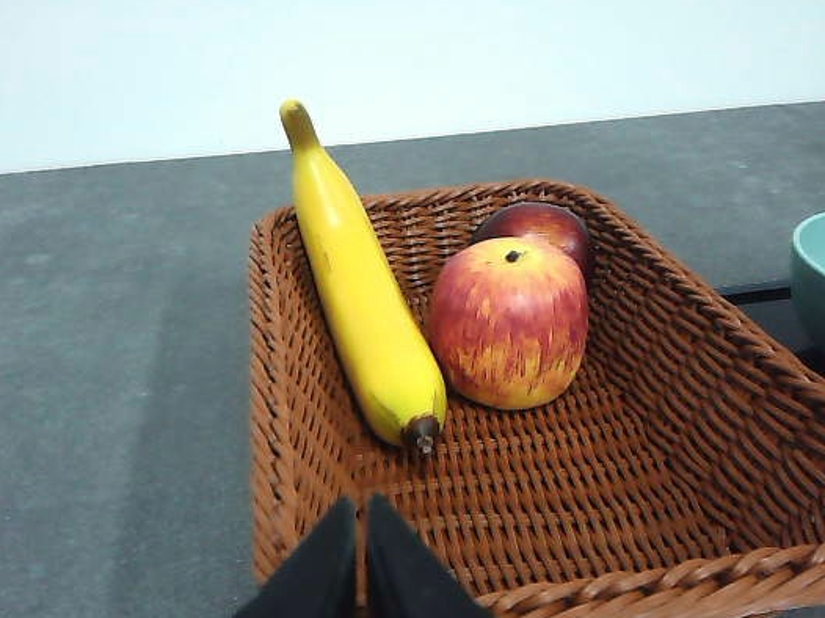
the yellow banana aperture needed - 3.8 cm
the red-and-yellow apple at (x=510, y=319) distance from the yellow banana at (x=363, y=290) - 7.3 cm
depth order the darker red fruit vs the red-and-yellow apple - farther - the darker red fruit
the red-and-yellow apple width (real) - 6.8 cm
